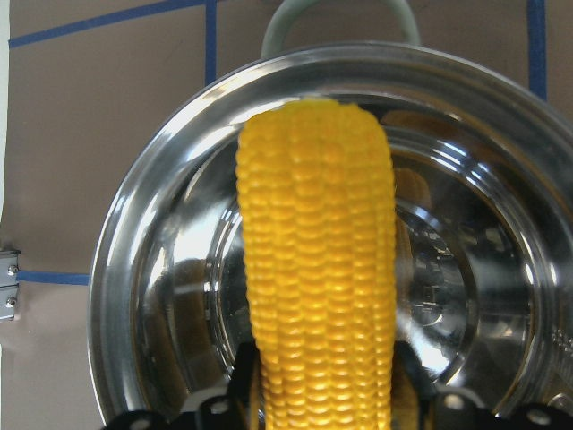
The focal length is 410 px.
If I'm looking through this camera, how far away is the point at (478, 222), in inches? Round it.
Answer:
That's 9 in.
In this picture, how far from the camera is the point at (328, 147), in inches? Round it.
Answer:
Depth: 5 in.
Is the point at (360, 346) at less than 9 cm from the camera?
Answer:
No
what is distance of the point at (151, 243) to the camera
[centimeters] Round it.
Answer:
22 cm from the camera.
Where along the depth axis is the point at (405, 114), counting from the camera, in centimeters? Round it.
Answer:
That's 18 cm.
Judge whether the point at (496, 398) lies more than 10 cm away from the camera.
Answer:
Yes
